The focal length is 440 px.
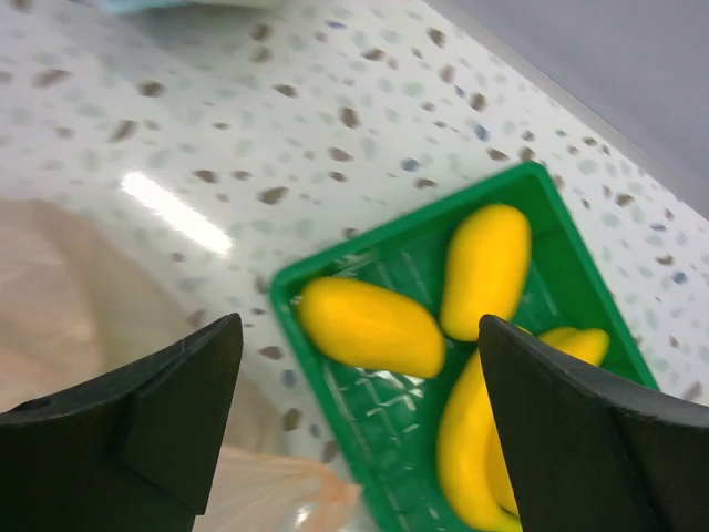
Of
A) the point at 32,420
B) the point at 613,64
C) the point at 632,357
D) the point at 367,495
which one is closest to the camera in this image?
the point at 32,420

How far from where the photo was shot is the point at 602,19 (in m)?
0.373

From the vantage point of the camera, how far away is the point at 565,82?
17.38 inches

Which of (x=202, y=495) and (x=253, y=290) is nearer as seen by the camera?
(x=202, y=495)

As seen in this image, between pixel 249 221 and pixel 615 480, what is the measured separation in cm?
34.1

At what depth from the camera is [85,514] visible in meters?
0.069

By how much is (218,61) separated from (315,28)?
0.314 feet

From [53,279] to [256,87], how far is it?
0.798 feet

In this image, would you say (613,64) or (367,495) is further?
(613,64)

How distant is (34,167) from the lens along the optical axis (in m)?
0.349

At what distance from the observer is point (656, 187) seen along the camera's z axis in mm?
443

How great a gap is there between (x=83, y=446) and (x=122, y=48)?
417 millimetres

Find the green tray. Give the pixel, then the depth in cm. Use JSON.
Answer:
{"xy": [377, 415], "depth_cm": 36.2}

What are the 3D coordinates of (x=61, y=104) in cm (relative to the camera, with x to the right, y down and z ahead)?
(-25.2, -14.1, 36.0)

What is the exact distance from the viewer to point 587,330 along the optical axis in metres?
0.348

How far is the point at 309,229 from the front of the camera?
378 millimetres

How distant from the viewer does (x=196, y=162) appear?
1.218 ft

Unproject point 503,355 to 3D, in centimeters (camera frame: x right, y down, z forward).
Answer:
(4.0, 2.3, 12.4)
